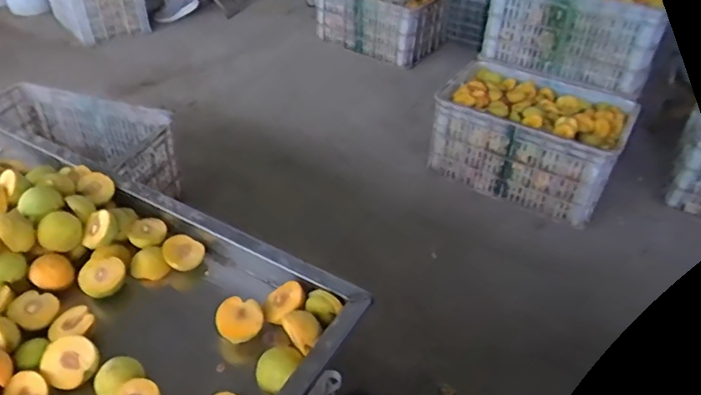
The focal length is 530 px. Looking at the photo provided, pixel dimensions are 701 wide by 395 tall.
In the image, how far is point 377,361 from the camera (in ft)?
3.86

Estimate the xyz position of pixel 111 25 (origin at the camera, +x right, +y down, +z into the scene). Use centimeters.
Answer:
(-118.3, -85.2, 262.1)

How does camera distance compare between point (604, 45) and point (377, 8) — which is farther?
point (377, 8)

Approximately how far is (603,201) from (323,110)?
95.8 cm

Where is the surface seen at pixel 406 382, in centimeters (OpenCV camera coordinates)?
(12.4, 40.8, 116.4)

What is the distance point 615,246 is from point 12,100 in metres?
1.78

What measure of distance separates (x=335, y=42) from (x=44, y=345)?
2.07m

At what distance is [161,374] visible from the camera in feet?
2.68

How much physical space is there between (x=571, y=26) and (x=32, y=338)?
4.876ft

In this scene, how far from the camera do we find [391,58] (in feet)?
7.68

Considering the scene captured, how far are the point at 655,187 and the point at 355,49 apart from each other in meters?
1.36

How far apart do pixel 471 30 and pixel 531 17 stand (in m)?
0.88

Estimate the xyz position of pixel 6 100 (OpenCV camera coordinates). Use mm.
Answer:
(-1000, -283, 1536)

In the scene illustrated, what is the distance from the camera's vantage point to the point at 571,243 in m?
1.50

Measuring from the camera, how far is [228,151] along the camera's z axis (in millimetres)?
2006

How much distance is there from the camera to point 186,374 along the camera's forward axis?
82.8 centimetres

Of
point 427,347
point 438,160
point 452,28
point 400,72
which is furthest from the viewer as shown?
point 452,28

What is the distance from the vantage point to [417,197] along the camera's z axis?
1727 millimetres

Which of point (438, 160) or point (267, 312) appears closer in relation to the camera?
point (267, 312)

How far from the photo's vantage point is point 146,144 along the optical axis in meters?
1.40

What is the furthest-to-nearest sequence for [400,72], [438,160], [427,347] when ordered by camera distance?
1. [400,72]
2. [438,160]
3. [427,347]

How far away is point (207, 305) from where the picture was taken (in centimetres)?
84.6

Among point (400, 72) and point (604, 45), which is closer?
point (604, 45)
